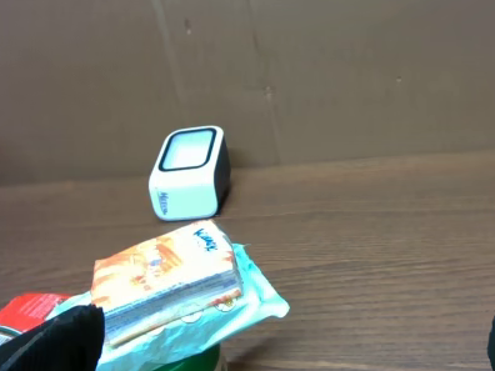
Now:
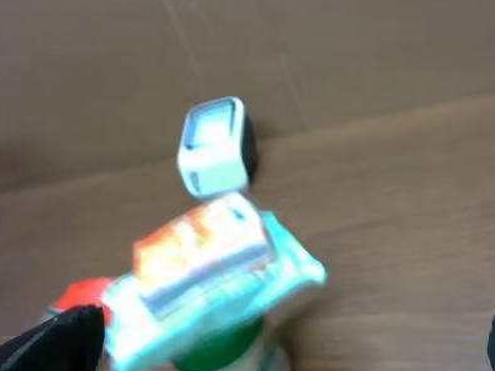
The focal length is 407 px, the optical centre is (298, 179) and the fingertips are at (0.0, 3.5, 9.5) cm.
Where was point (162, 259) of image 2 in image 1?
[123, 279]
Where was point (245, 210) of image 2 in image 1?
[217, 238]
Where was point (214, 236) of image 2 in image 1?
[181, 261]
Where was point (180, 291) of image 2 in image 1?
[136, 315]
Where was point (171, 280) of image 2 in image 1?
[129, 302]
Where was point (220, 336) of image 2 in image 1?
[170, 368]
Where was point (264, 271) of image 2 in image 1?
[227, 303]
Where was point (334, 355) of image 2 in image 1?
out of view
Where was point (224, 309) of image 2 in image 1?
[179, 338]
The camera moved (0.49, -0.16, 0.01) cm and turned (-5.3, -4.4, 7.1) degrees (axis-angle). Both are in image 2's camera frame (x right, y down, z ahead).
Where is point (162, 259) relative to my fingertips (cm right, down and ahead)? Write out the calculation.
Same point in image 1: (123, 279)
Lens distortion: small, but the point shifts too little to triangulate reliably
Estimated depth: about 22.5 cm
Right of the camera = (x - centre x) * depth / focal length = (162 - 298) * 22.5 / 407 = -7.5 cm
Down from the camera = (y - centre y) * depth / focal length = (259 - 179) * 22.5 / 407 = 4.4 cm
Offset = (right, down, depth) - fingertips = (-7.5, 4.4, 22.5) - (0.0, 3.5, 9.5) = (-7.5, 0.9, 13.0) cm
Would the fingertips close on that exact spot? no
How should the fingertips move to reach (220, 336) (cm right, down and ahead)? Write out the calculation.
Same point in image 1: (170, 368)
Lens distortion: small
Corrected for the turn = (170, 368) rotated by (5.3, 4.4, -7.1) degrees = (228, 333)
Disparity in x = 228 - 220 = 8 px, too small to triangulate
Estimated depth: about 22.6 cm
Right of the camera = (x - centre x) * depth / focal length = (220 - 298) * 22.6 / 407 = -4.3 cm
Down from the camera = (y - centre y) * depth / focal length = (336 - 179) * 22.6 / 407 = 8.7 cm
Offset = (right, down, depth) - fingertips = (-4.3, 8.7, 22.6) - (0.0, 3.5, 9.5) = (-4.3, 5.2, 13.1) cm
Would the fingertips close on that exact spot? no
